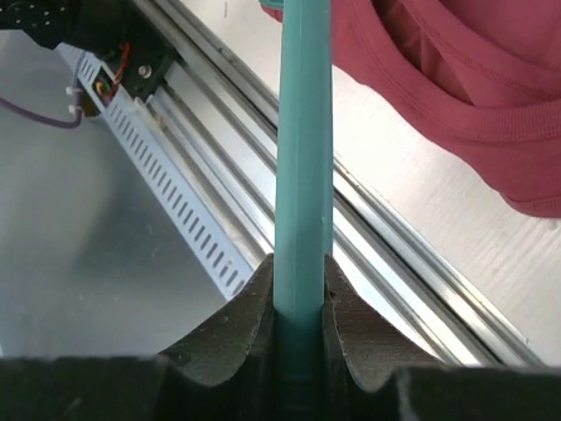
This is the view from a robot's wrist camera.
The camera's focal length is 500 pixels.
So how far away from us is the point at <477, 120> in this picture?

27 centimeters

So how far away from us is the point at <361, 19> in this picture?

33 centimeters

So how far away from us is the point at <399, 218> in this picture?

33 centimeters

